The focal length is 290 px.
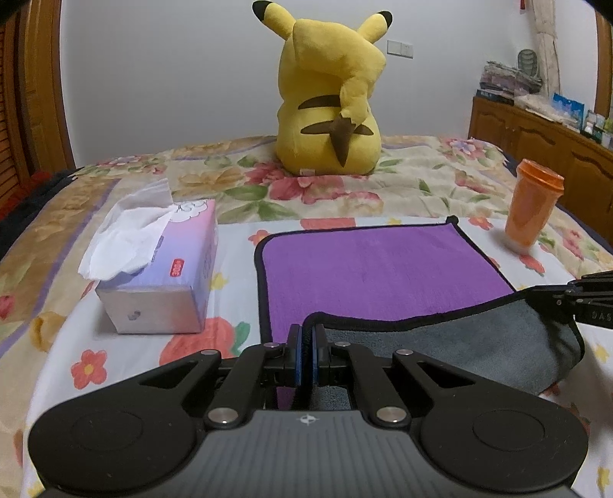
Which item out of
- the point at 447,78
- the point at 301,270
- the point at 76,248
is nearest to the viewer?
the point at 301,270

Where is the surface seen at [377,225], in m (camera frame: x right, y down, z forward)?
(0.094, -0.056, 0.393)

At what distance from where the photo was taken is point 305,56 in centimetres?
44.4

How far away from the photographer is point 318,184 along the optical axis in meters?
0.542

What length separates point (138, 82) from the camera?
1.106 m

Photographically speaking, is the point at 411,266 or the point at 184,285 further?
the point at 411,266

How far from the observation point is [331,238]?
35.8 cm

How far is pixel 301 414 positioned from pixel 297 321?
0.187 metres

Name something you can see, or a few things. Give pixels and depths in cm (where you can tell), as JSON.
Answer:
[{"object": "tissue box", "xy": [161, 268], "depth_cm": 20.9}, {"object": "purple towel", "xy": [368, 268], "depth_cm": 31.1}, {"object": "orange lidded cup", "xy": [533, 203], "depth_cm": 31.2}, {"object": "wooden cabinet", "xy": [544, 142]}, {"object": "yellow Pikachu plush", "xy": [330, 96], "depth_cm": 51.1}]

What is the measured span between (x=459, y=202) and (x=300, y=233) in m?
0.370

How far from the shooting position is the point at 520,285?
0.302 meters

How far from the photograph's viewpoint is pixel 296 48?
43.9cm

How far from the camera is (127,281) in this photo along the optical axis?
7.73 inches

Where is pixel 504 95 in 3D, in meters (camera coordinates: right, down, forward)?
(1.204, -1.054, 1.217)

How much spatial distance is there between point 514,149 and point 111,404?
6.172 feet

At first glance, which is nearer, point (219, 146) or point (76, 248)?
point (76, 248)

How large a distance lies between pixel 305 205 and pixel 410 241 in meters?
0.200

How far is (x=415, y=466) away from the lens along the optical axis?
0.042 metres
